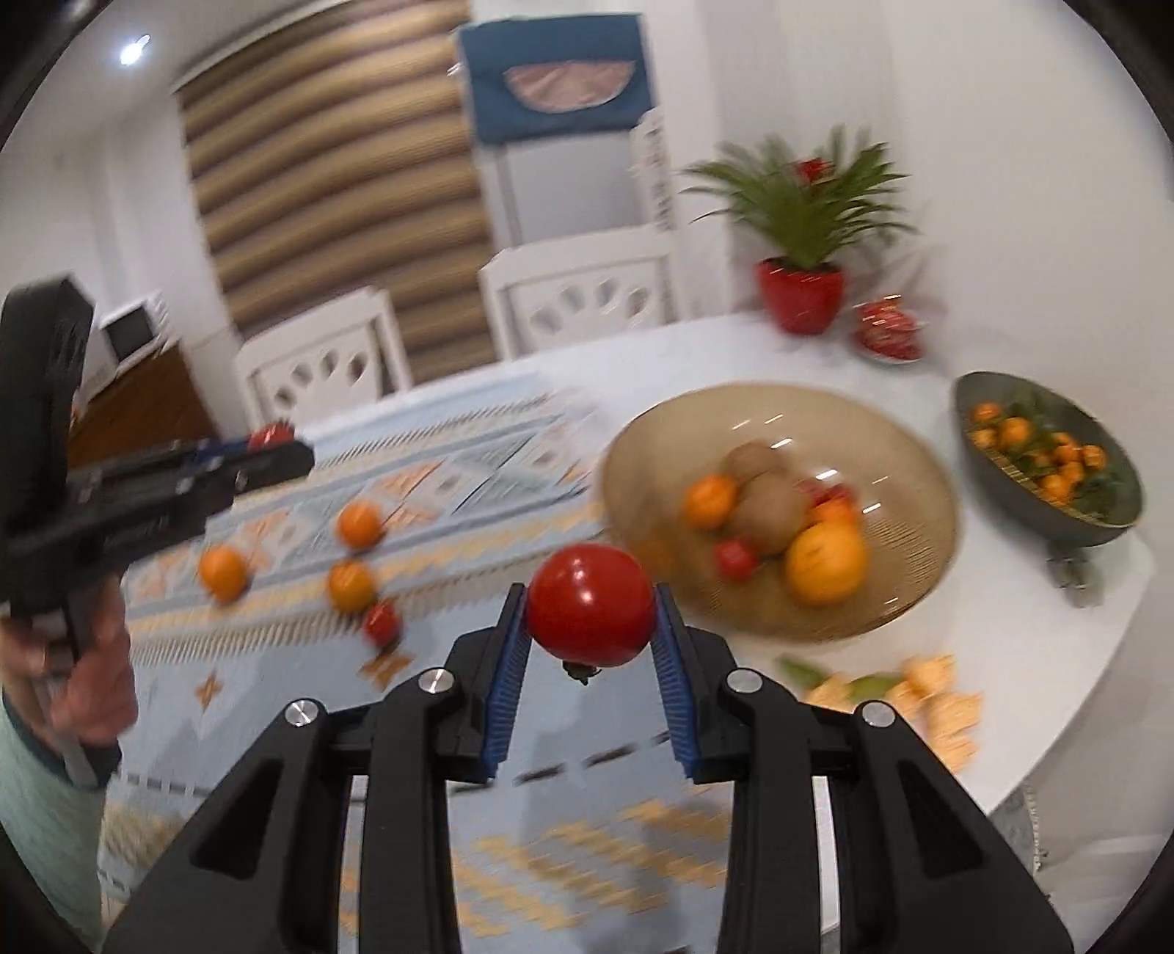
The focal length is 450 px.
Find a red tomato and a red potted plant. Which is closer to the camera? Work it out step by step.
Red tomato: pixel (588, 604), depth ~ 10.1 cm
Red potted plant: pixel (813, 207), depth ~ 50.4 cm
Comparison: 10.1 < 50.4
Closer to the camera: red tomato
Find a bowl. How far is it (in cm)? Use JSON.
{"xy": [837, 439], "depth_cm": 36.6}
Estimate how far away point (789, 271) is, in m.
0.600
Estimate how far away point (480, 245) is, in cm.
165.9
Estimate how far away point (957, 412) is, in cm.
32.2
